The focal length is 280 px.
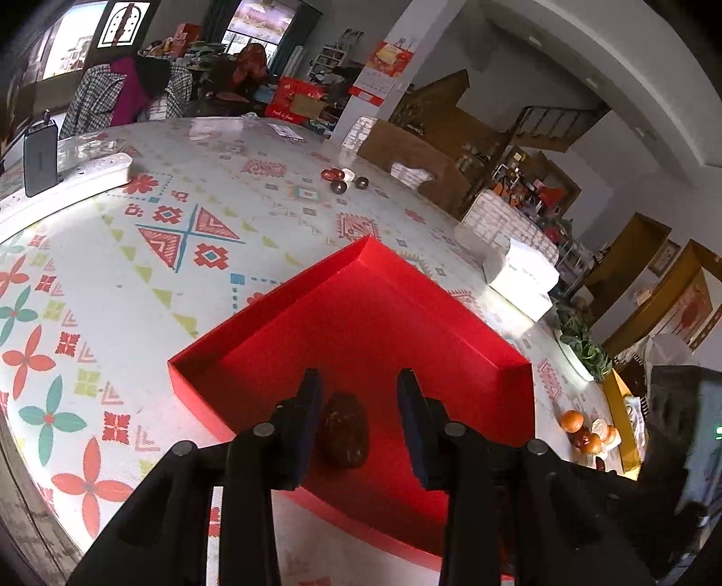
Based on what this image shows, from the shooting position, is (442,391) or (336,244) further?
(336,244)

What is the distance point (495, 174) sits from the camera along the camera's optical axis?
7.857 ft

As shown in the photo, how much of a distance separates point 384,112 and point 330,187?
2412 millimetres

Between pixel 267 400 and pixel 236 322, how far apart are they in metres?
0.05

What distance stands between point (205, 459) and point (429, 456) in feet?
0.22

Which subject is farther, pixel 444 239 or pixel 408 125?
pixel 408 125

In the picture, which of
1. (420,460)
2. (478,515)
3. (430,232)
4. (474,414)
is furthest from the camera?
(430,232)

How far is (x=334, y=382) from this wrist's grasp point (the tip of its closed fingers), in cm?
5.4

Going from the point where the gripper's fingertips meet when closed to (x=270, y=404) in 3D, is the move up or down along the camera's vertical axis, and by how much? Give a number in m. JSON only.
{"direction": "down", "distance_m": 0.023}

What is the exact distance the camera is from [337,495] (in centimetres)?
12.5

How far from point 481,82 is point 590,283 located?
144.45 inches

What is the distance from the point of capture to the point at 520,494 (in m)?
0.05

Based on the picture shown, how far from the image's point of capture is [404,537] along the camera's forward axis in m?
0.12

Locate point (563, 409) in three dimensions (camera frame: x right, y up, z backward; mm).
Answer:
(300, -155, -306)

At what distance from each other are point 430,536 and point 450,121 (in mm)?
4350

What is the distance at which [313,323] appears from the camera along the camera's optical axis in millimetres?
206

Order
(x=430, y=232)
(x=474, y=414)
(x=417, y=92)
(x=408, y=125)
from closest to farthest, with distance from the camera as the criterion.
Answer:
(x=474, y=414), (x=430, y=232), (x=417, y=92), (x=408, y=125)

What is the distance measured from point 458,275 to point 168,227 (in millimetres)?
398

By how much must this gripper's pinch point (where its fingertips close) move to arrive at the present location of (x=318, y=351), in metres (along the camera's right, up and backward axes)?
(-0.029, 0.001, -0.060)

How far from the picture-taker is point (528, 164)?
95.02 inches

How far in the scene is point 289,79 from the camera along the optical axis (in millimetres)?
1927

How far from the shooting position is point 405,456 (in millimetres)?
160

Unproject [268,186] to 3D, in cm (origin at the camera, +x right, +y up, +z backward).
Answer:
(-12.4, 15.9, -33.9)

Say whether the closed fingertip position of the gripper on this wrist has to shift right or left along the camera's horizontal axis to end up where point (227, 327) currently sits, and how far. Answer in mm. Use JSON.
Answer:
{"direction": "left", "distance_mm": 71}

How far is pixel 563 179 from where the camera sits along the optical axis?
10.939 feet

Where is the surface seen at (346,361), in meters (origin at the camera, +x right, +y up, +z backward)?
(-0.010, -0.041, -0.196)

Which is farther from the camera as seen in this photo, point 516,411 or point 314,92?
point 314,92
